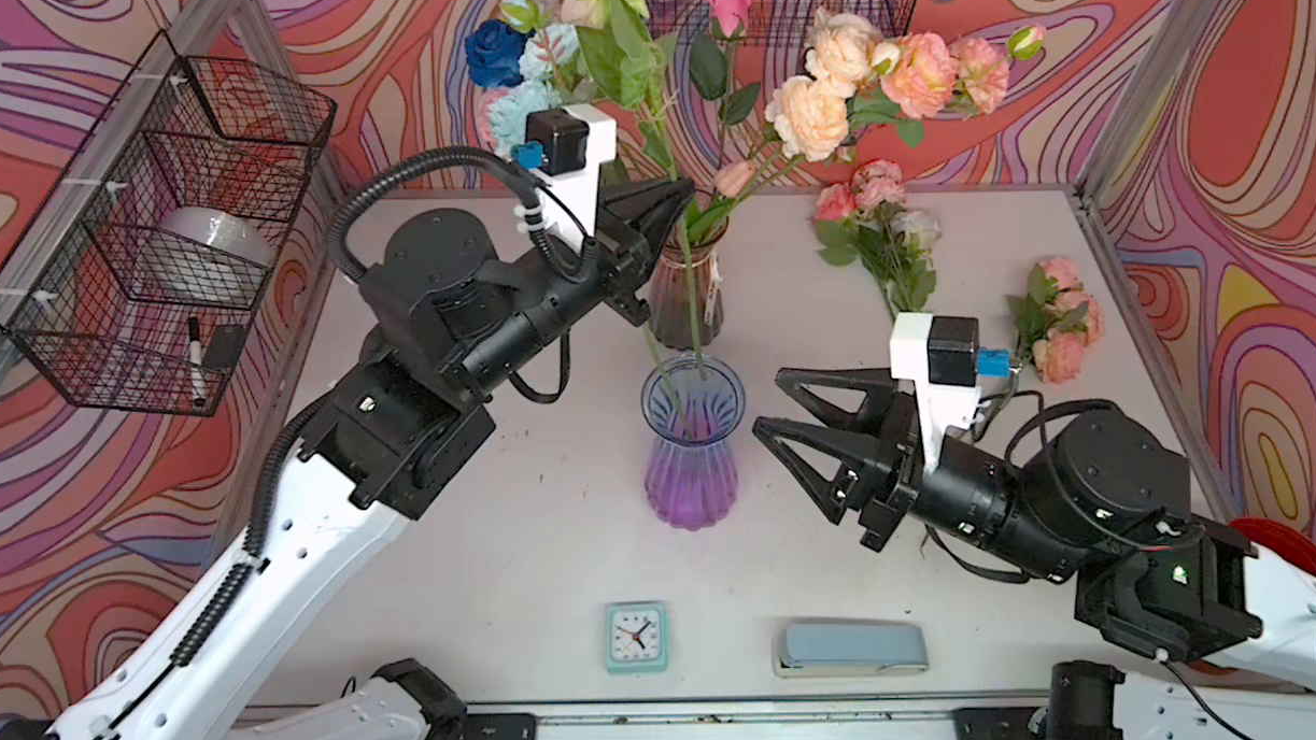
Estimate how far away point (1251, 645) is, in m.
0.438
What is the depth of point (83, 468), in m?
0.736
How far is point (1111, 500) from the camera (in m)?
0.398
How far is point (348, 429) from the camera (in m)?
0.444
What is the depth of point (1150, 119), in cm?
114.4
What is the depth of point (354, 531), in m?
0.422
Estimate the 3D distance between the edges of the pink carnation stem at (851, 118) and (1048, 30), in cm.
18.7
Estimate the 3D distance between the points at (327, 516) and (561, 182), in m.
0.221
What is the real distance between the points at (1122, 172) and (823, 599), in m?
0.822
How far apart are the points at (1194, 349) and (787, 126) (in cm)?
69.4
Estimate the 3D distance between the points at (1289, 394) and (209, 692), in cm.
102.9
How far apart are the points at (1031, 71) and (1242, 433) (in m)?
0.545
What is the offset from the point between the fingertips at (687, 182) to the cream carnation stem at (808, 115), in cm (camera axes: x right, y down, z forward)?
11.1, -7.7, 15.0
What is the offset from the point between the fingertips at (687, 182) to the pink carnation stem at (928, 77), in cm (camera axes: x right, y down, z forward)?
21.7, -10.9, 14.0
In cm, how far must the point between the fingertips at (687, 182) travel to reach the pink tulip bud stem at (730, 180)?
27.3
